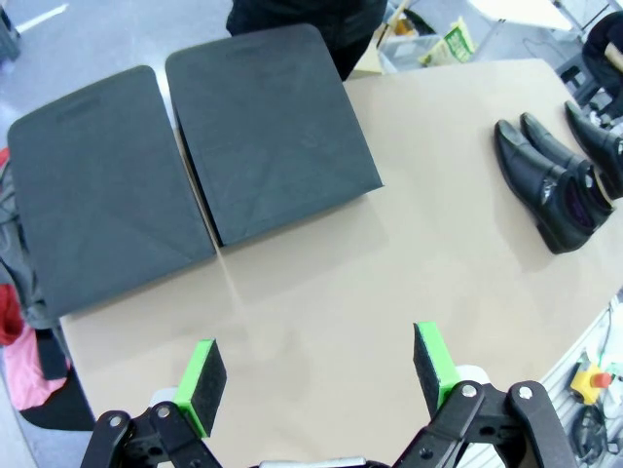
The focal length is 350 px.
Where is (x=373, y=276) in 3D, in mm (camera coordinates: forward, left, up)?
(471, -80, -50)

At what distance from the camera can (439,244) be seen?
1.658 feet

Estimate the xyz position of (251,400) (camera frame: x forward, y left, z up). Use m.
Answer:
(0.396, 0.076, -0.195)

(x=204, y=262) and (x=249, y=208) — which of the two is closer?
(x=249, y=208)

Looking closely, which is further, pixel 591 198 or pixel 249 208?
pixel 591 198

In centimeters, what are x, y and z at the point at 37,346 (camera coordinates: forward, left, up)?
(72.2, 75.8, -29.2)

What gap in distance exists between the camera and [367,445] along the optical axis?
1.320ft

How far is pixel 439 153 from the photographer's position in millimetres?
556

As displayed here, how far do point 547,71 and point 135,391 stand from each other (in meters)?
1.129

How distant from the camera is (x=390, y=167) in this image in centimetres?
52.8

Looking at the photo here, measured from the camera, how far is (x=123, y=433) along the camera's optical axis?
8.0cm

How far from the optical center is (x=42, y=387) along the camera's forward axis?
27.20 inches

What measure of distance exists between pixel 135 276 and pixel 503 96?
2.494 feet

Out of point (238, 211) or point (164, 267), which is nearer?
point (164, 267)

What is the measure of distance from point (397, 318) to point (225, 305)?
0.745 ft

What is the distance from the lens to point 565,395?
618mm

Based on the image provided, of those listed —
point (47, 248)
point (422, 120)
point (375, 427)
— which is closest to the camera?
point (47, 248)

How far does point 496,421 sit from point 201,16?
2.272 metres

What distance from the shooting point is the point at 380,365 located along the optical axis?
1.434 feet

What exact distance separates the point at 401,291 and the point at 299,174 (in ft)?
0.691

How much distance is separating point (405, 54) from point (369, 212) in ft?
5.539

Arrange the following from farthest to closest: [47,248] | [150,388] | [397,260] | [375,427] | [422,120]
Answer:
1. [422,120]
2. [397,260]
3. [375,427]
4. [150,388]
5. [47,248]

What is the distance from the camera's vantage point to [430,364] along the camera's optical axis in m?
0.108
